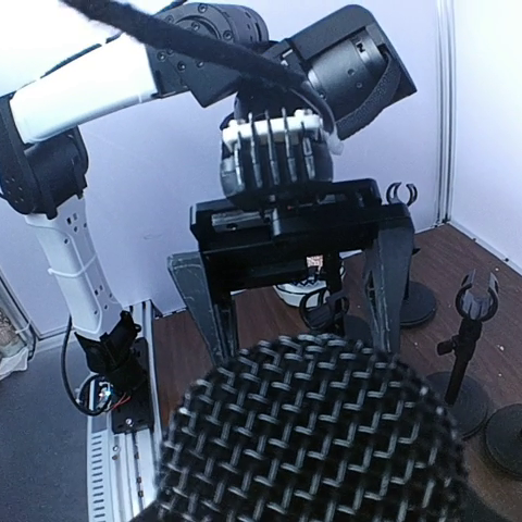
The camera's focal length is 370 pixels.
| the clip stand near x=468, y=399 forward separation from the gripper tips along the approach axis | 0.266 metres |
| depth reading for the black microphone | 0.067 metres |
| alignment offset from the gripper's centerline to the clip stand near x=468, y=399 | Right 0.210 metres, down 0.263 metres |
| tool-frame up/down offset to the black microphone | Up 0.030 metres |
